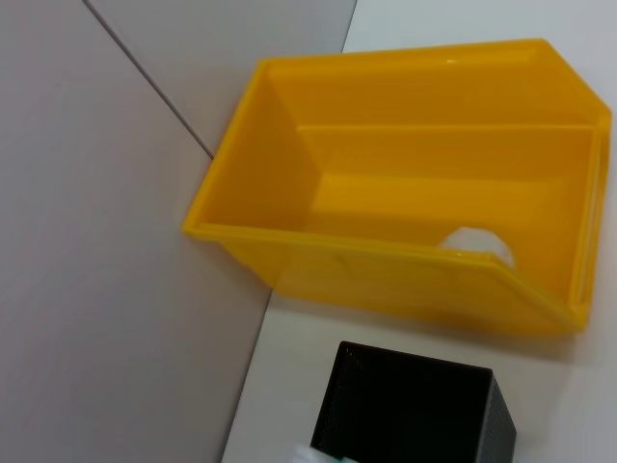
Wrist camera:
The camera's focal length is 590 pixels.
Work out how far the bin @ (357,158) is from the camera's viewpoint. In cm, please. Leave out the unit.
45.2
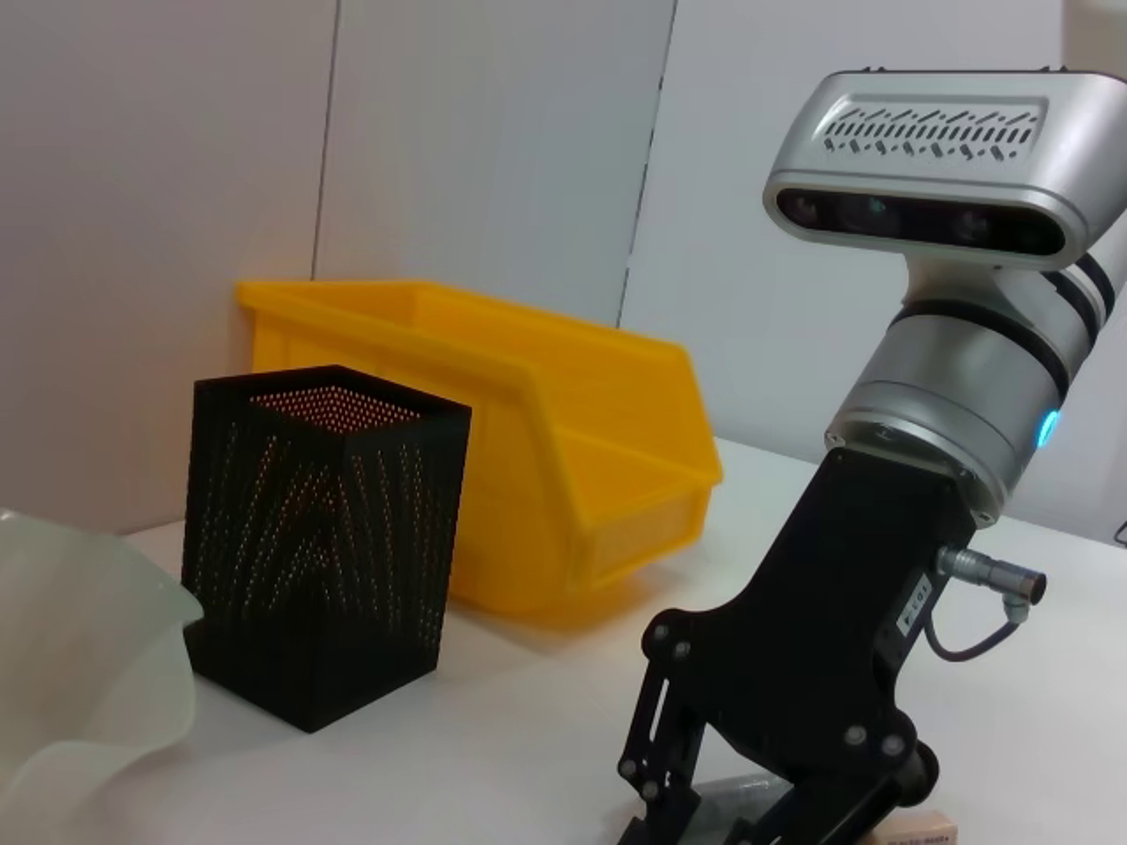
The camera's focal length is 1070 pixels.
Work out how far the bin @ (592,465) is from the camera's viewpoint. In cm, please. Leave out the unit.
57.8
